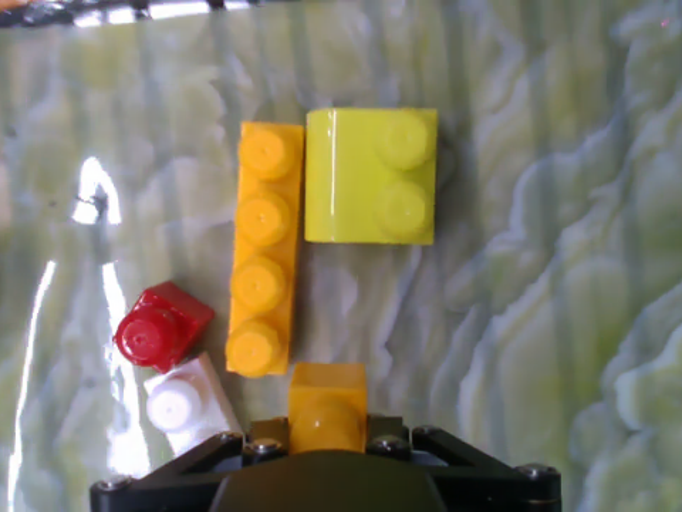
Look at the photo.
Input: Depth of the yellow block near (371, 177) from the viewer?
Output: 29.7 cm.
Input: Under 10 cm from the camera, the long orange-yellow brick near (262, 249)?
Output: No.
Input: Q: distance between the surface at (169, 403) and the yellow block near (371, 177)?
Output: 14.3 cm.
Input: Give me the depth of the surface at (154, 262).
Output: 34.1 cm.
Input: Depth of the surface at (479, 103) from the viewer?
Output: 33.3 cm.
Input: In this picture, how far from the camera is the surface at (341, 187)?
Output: 30.1 cm.
